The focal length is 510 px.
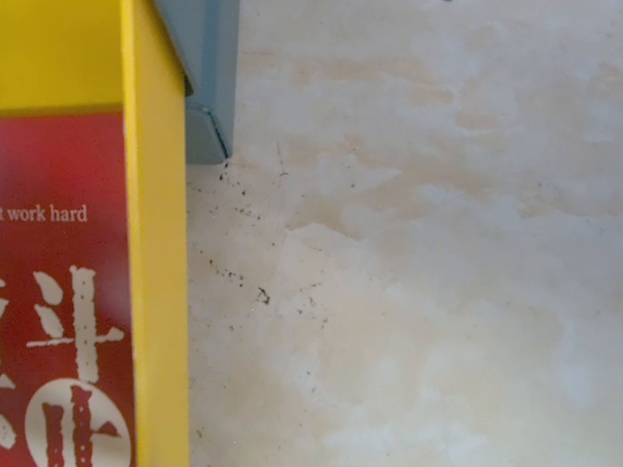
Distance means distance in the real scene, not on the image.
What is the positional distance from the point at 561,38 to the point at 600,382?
0.371ft

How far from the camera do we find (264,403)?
0.673 ft

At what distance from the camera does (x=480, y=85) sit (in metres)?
0.218

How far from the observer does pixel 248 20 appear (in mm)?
214

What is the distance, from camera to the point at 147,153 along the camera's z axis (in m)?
0.079

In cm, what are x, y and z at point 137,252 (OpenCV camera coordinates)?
(-2.8, 0.3, 7.8)

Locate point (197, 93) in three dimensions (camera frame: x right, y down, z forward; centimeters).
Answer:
(-2.8, -3.2, 12.3)

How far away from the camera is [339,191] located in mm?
212

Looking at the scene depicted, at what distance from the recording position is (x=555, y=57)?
0.220 m

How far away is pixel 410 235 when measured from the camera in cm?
21.3

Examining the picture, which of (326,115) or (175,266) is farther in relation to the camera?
(326,115)

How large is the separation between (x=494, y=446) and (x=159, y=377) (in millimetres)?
151

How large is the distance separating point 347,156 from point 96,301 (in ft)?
0.395

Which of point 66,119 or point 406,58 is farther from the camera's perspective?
point 406,58

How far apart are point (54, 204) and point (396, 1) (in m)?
0.159

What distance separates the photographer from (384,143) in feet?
0.702

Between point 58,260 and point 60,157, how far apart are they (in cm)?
2.5

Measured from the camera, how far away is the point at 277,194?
0.690ft

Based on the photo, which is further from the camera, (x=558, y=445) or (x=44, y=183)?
(x=558, y=445)

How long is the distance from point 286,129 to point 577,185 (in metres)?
0.101

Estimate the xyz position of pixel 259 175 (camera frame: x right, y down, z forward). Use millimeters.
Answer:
(-22, -22, 210)
